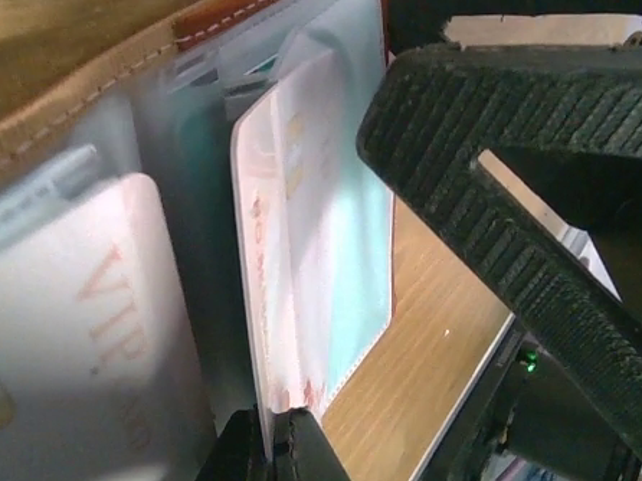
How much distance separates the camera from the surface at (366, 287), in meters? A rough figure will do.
about 0.13 m
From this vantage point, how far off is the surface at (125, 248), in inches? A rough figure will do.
about 3 in
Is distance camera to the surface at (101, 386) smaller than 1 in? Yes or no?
no
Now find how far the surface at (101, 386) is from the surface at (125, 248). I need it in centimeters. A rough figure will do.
about 2 cm
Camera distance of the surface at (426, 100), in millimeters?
about 73 mm
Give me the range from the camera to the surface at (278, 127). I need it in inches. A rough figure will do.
about 3 in
